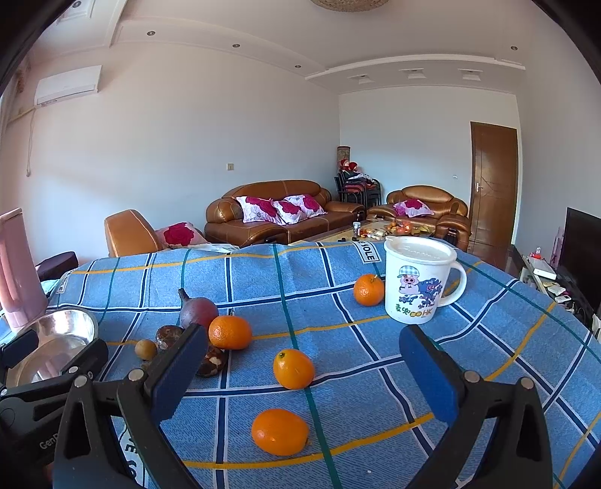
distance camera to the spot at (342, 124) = 4.09 m
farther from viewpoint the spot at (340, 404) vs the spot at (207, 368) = The spot at (207, 368)
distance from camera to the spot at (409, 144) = 3.43 m
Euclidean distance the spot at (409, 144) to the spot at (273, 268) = 4.19 m
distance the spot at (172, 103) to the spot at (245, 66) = 1.25 m
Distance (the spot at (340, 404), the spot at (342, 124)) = 4.92 m
